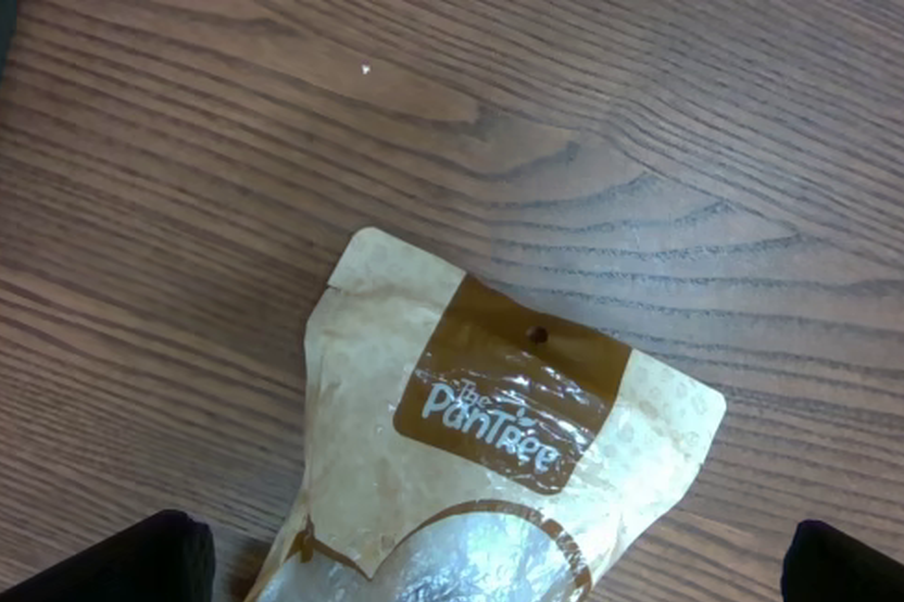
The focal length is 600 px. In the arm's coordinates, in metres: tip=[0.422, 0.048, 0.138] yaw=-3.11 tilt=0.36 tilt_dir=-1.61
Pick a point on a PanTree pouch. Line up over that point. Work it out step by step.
PanTree pouch: pixel (510, 438)
Where the gripper would land: (482, 397)
Offset right in the image ≈ 0.011 m
Offset up in the image ≈ -0.015 m
Image right, in the arm's axes = (cos(yaw), sin(yaw)) = (cos(-3.11), sin(-3.11)) = (-1.000, -0.032)
Image up, in the arm's axes = (-sin(yaw), cos(yaw)) = (0.032, -1.000)
Move = offset right × image right + offset up × image up = 0.011 × (-1.000, -0.032) + (-0.015) × (0.032, -1.000) = (-0.011, 0.015) m
Target = tip + move = (0.422, 0.048) + (-0.011, 0.015) = (0.411, 0.063) m
Distance to move = √((-0.011)² + 0.015²) = 0.019 m
Lined up already (within 0.02 m)? 0.019 < 0.02, so yes
